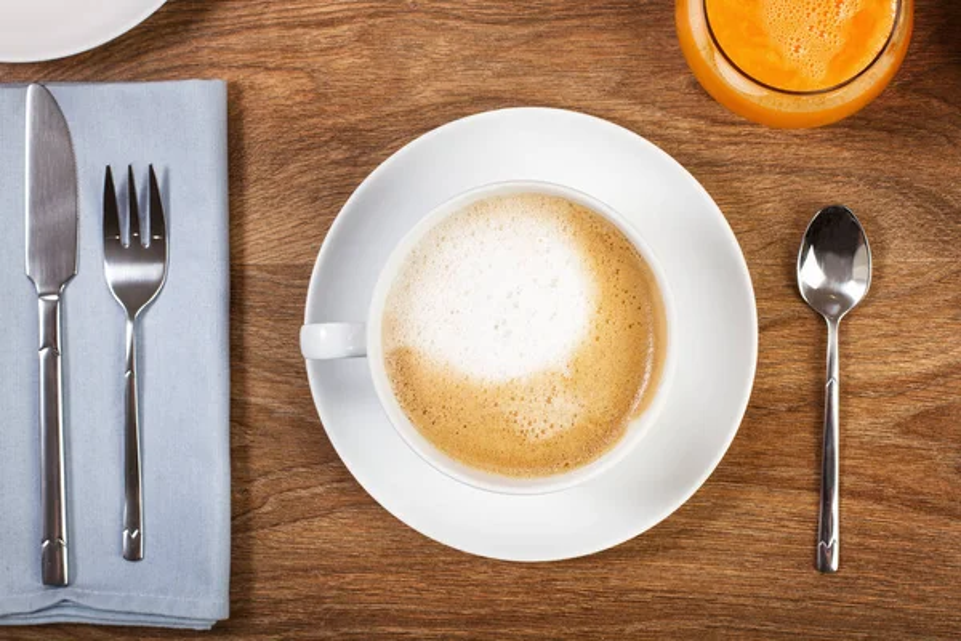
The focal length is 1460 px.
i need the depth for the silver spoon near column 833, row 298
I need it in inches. 21.0 inches
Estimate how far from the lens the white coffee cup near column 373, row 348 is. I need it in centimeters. 49.0 centimeters
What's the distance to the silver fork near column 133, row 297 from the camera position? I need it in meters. 0.543 meters
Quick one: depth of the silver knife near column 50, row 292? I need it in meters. 0.543 meters
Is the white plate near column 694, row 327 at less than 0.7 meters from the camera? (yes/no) yes
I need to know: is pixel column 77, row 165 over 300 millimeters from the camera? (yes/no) yes
